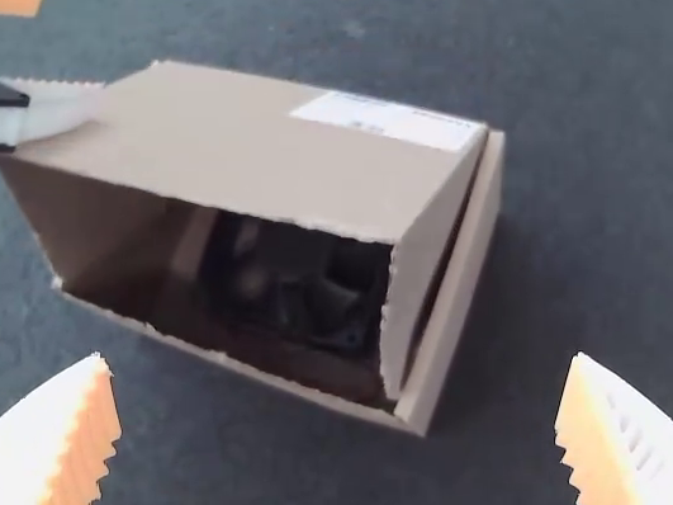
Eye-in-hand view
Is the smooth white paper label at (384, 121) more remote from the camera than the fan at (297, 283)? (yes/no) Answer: No
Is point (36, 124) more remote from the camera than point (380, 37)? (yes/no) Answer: No
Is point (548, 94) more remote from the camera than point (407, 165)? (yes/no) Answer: Yes
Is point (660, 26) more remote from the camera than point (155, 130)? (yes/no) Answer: Yes
